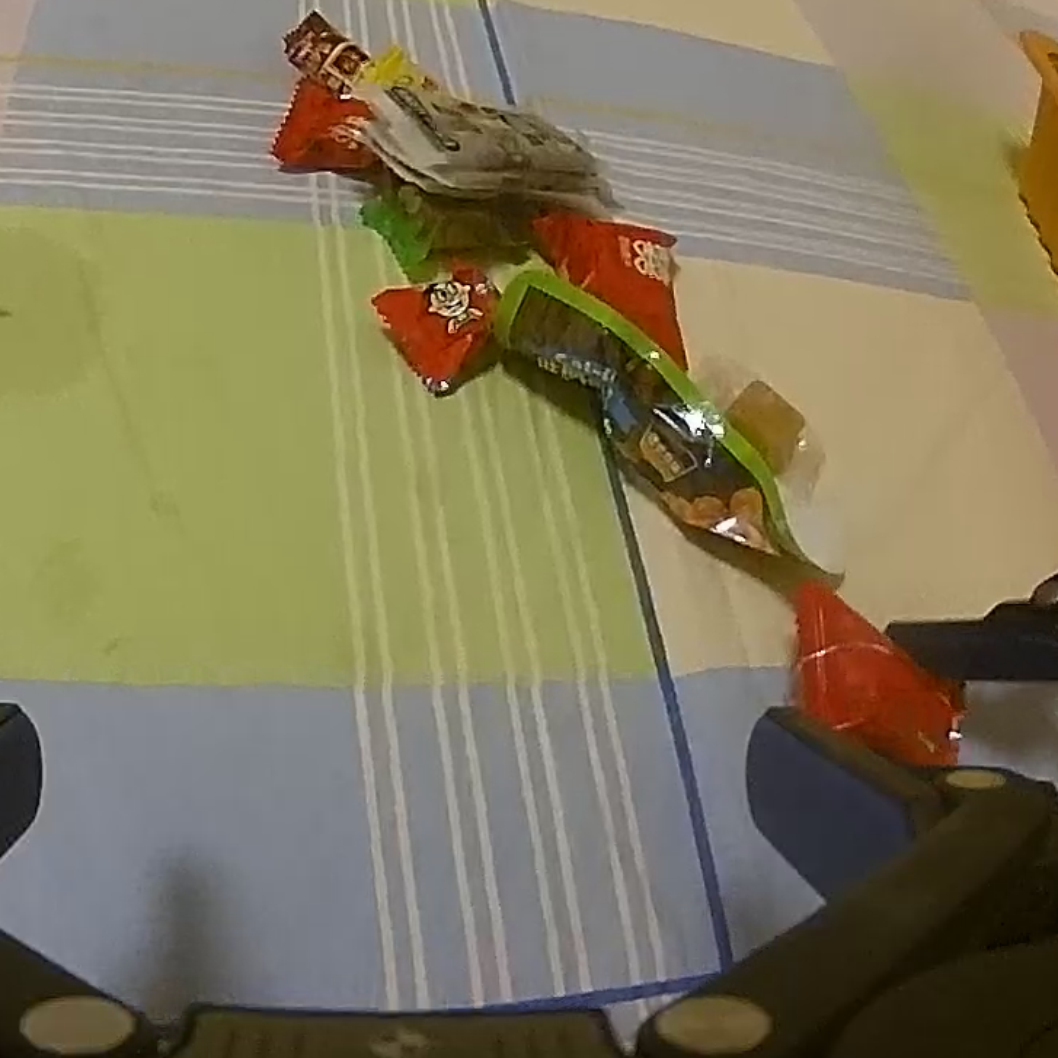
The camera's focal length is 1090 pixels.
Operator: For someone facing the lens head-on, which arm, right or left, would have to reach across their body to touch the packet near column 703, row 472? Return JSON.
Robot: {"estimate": "right"}
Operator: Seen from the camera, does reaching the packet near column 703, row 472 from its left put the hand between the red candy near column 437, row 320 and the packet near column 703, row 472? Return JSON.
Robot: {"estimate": "yes"}
